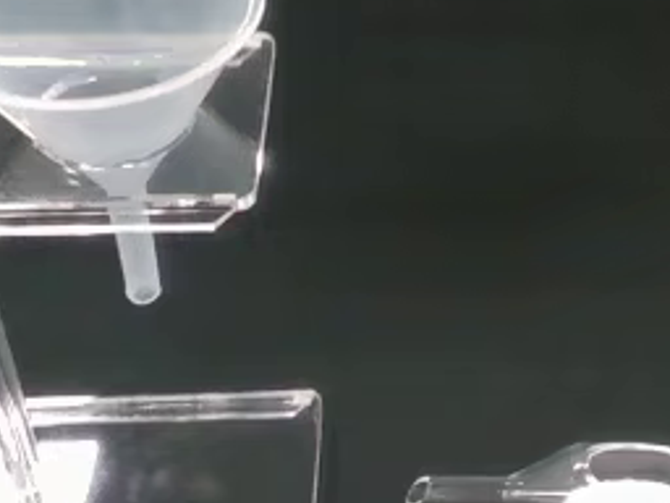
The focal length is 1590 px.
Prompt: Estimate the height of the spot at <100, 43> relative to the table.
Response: about 18.9 centimetres

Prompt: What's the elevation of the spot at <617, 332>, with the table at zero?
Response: about 0.0 centimetres

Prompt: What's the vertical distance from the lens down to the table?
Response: about 47.6 centimetres

